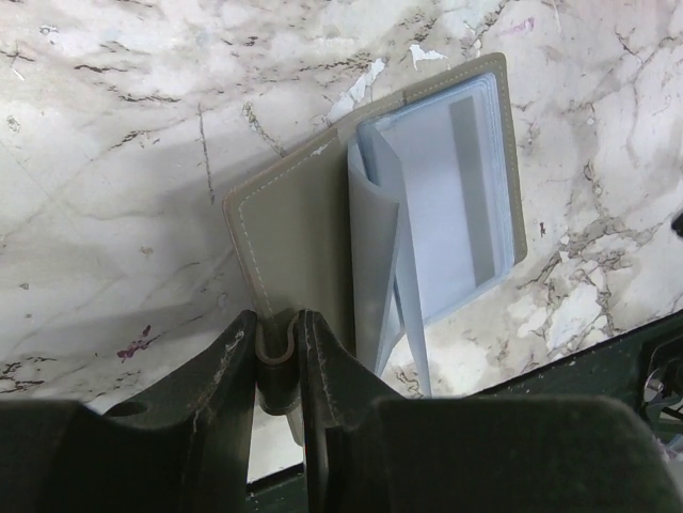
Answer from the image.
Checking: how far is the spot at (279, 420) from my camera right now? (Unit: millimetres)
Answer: Approximately 197 mm.
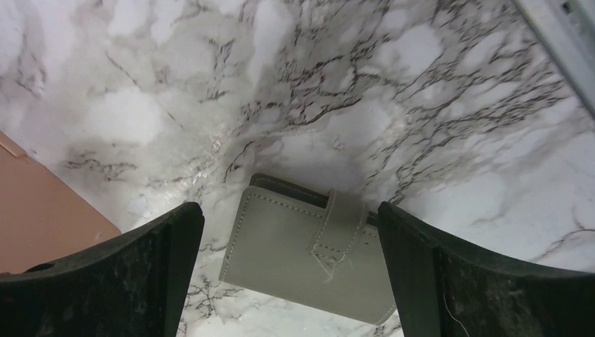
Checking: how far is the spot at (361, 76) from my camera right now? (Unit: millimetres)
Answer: Approximately 153 mm.
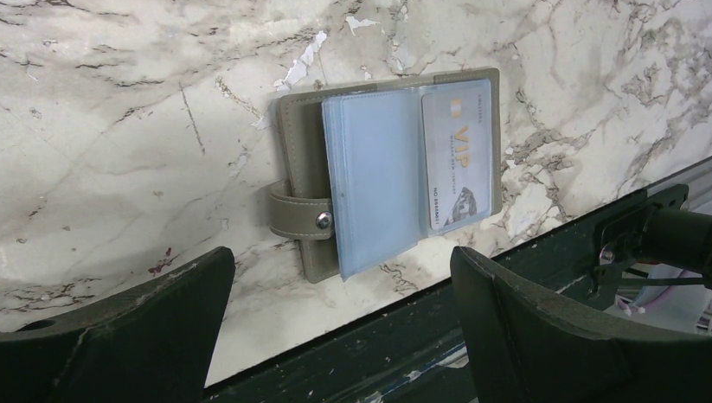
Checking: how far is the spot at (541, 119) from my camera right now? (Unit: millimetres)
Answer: Approximately 296 mm.
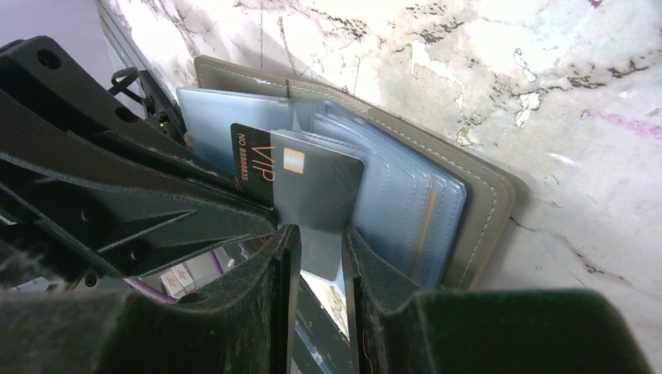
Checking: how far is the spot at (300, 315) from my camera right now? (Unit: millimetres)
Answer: Approximately 271 mm.
